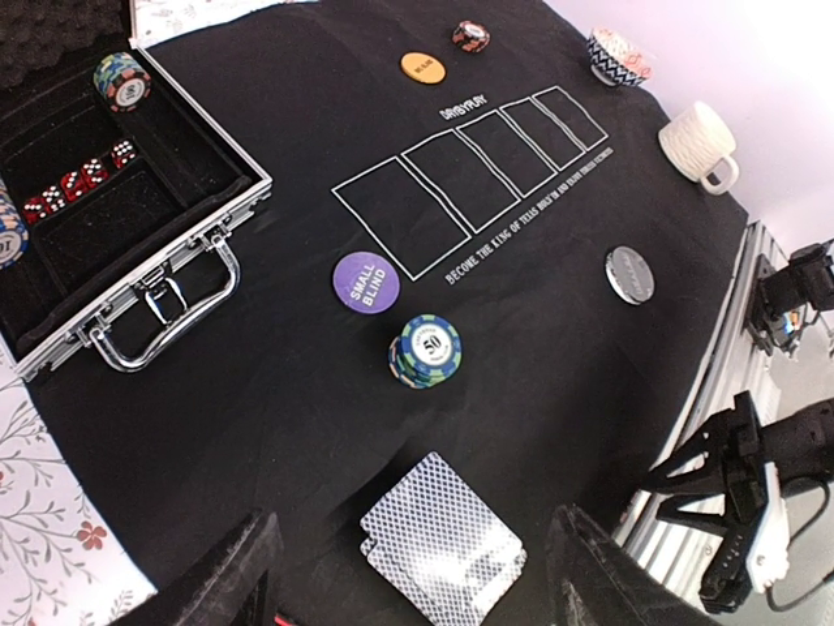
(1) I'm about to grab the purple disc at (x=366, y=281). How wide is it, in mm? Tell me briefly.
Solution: From the image, the width of the purple disc at (x=366, y=281) is estimated at 46mm.
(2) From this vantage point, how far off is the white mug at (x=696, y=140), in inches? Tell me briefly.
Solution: The white mug at (x=696, y=140) appears at a camera distance of 20.1in.
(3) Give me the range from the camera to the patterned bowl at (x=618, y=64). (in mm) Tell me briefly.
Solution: In camera coordinates, the patterned bowl at (x=618, y=64) has a depth of 528mm.
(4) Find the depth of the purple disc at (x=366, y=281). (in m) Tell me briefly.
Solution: The z-distance from the camera to the purple disc at (x=366, y=281) is 0.306m.
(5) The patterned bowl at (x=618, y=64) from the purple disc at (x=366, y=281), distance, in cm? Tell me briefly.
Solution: The 3D distance between the patterned bowl at (x=618, y=64) and the purple disc at (x=366, y=281) comes to 51.6cm.
